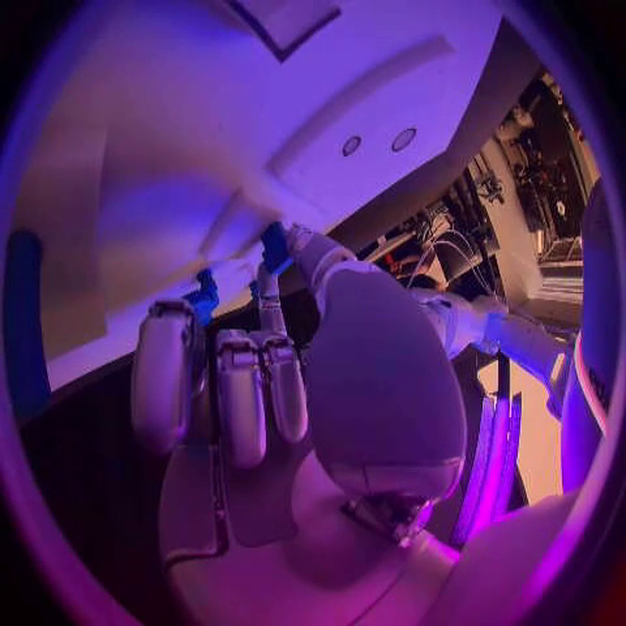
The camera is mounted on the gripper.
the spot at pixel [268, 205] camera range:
10.3cm.
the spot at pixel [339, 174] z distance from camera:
10.6cm.
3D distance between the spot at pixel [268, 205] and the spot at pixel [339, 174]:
5.2cm.
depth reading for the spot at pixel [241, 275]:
19.4cm.
